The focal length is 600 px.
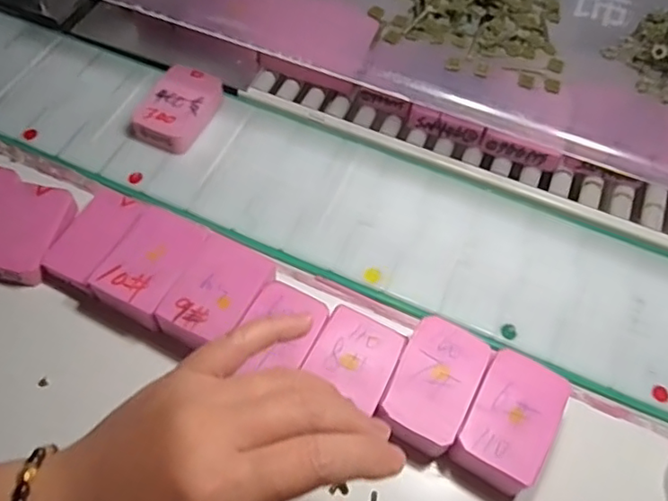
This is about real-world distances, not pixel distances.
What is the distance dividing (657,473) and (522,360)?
3.98 inches

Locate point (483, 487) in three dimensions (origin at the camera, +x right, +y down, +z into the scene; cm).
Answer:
(8.6, 13.7, 35.3)

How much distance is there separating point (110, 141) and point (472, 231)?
0.282 m

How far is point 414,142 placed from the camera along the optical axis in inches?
19.16

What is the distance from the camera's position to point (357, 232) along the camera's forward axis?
1.394 feet

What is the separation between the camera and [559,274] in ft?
1.379

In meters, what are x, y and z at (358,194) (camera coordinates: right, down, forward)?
(0.018, -0.042, 0.441)

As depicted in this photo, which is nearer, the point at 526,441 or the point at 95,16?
the point at 526,441

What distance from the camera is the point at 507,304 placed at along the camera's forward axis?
0.407 meters

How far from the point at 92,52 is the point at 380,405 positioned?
38.2cm

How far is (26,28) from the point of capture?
0.512m

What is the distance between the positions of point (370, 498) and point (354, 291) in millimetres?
132

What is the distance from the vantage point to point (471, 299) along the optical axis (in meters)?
0.406

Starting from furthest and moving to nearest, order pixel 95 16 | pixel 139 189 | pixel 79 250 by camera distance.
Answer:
pixel 95 16 > pixel 139 189 > pixel 79 250

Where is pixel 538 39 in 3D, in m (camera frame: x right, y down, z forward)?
(0.132, -0.137, 0.391)

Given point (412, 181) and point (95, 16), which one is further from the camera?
point (95, 16)

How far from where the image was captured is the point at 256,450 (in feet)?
0.723

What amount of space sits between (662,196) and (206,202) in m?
0.348

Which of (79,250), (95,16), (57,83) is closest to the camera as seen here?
(79,250)

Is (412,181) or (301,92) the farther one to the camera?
(301,92)

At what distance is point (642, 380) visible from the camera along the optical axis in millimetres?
385

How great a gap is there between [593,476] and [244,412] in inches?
9.23

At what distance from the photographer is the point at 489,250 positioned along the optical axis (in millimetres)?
425
